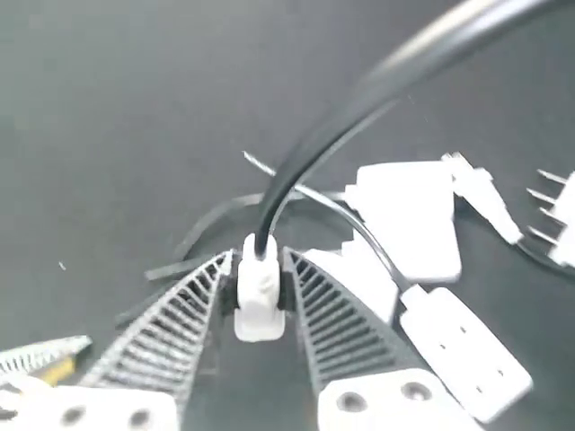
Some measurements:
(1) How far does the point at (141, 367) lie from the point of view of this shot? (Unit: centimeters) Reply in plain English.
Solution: The estimated depth of the point at (141, 367) from the camera is 8.4 centimeters.
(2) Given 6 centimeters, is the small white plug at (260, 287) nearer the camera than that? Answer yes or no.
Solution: No.
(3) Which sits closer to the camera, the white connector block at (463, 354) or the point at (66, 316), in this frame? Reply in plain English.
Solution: Comparing the white connector block at (463, 354) with the point at (66, 316), the nearer to the camera is the white connector block at (463, 354).
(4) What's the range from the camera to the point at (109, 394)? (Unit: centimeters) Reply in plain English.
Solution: The distance between the lens and the point at (109, 394) is 7.6 centimeters.
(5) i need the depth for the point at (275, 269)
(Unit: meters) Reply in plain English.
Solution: Relative to the camera, the point at (275, 269) sits at a depth of 0.123 meters.
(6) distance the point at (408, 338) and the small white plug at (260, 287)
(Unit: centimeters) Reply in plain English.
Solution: The straight-line distance between the point at (408, 338) and the small white plug at (260, 287) is 12.1 centimeters.
